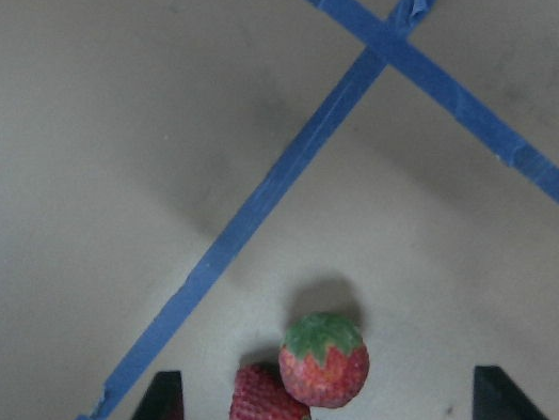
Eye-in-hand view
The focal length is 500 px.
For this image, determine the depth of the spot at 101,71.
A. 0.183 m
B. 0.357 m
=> A. 0.183 m
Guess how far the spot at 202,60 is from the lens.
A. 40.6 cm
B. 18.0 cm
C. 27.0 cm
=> B. 18.0 cm
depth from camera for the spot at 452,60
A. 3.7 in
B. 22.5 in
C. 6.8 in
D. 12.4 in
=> C. 6.8 in
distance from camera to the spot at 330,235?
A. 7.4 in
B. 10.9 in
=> A. 7.4 in
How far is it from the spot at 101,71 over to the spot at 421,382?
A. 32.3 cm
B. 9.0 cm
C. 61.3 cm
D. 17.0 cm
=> D. 17.0 cm
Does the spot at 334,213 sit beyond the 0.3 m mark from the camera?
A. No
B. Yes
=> A. No
